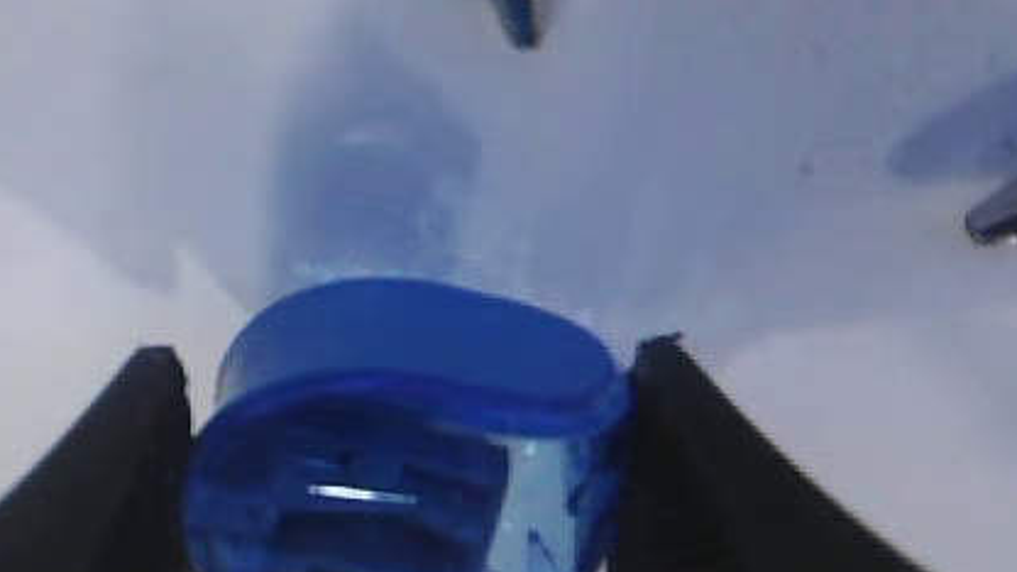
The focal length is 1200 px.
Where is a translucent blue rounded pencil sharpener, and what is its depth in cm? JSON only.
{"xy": [407, 477], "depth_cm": 10.7}
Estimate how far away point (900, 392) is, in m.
0.143
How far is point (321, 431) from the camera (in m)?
0.106
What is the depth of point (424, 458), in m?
0.106
